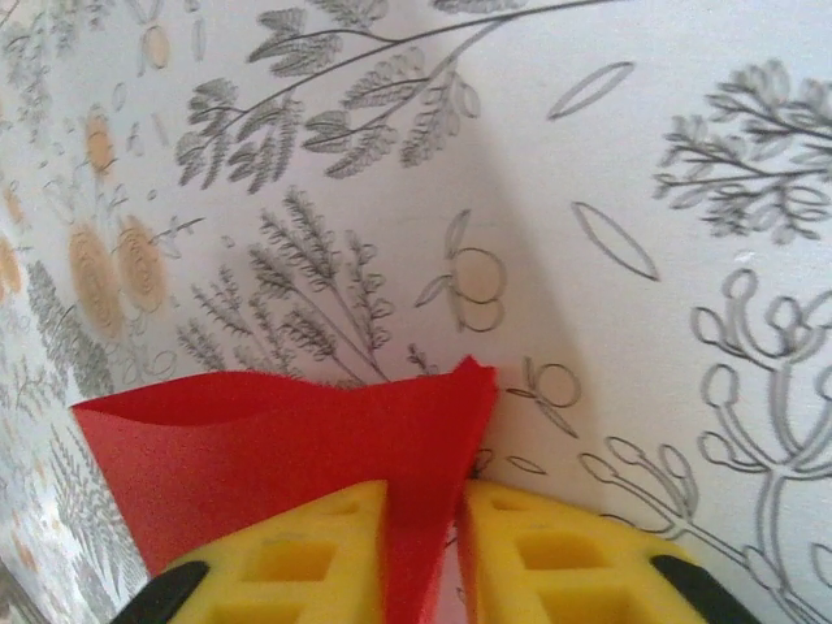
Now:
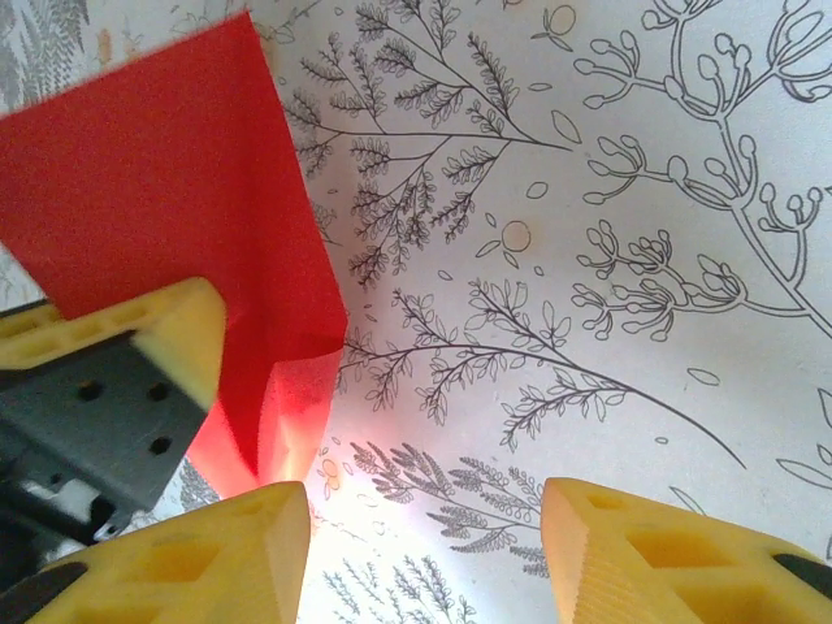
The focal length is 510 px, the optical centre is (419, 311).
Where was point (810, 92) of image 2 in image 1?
out of view
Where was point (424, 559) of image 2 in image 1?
out of view
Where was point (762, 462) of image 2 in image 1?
out of view
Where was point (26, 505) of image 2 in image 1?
out of view
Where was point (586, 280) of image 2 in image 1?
out of view
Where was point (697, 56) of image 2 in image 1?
[811, 542]
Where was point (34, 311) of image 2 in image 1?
moved
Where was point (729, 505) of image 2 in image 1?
out of view
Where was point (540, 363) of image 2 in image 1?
out of view
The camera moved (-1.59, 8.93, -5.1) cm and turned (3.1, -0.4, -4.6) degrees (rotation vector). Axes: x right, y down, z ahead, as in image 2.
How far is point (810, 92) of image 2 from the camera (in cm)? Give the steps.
Same point in image 1: out of view, so can't triangulate
Estimated depth ~ 9.8 cm
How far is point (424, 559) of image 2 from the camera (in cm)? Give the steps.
Same point in image 1: out of view, so can't triangulate
Estimated depth ~ 18.7 cm
